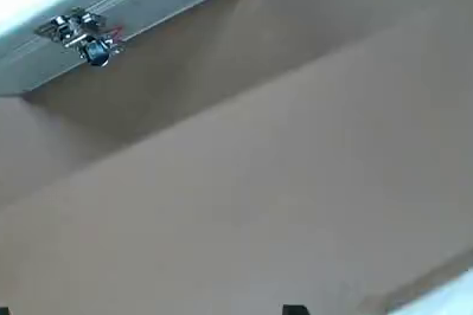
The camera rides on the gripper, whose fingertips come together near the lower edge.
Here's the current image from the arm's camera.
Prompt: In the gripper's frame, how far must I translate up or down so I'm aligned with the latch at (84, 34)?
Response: up: 11.2cm

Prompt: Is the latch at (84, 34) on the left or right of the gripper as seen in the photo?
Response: left

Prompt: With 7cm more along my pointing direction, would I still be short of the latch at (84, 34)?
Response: yes

